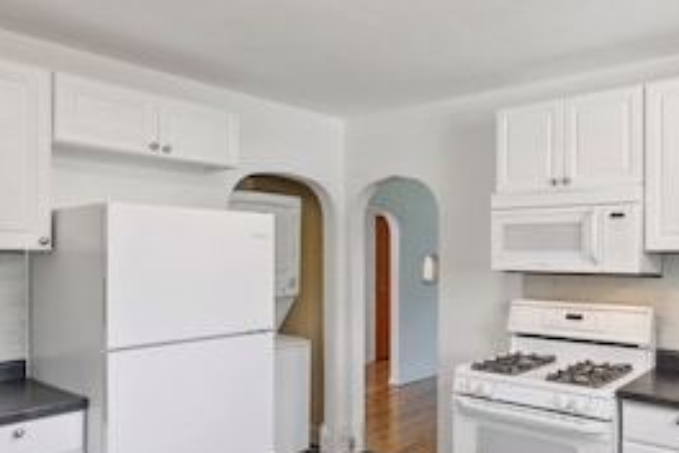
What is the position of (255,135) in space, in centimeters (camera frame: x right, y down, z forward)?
(-48, -55, 384)

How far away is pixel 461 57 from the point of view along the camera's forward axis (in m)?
2.99

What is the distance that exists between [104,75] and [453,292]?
2.26 meters

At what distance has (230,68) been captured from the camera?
3293 mm

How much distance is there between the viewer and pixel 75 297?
8.37 feet

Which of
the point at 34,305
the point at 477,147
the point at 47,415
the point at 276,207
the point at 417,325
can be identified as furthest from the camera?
the point at 417,325

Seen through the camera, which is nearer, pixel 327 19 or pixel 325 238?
pixel 327 19

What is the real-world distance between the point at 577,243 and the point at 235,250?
1594mm

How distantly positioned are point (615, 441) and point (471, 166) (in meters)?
1.85

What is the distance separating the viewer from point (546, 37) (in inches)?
105

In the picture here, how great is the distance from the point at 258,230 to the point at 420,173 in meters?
1.45

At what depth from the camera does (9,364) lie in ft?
9.36

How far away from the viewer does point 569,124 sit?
2.83 metres

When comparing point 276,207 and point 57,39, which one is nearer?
point 57,39

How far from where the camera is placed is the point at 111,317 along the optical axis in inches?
93.1

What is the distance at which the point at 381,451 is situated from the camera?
433 centimetres

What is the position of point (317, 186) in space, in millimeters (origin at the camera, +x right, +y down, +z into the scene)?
(-112, -268, 4277)

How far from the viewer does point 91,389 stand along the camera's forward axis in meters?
2.44

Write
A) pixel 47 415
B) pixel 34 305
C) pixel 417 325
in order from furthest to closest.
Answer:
1. pixel 417 325
2. pixel 34 305
3. pixel 47 415

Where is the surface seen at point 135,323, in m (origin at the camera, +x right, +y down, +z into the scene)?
(-0.76, 0.38, 2.42)

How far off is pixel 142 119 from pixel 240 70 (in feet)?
1.97

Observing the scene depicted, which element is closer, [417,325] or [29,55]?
[29,55]

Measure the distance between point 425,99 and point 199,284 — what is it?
1929mm
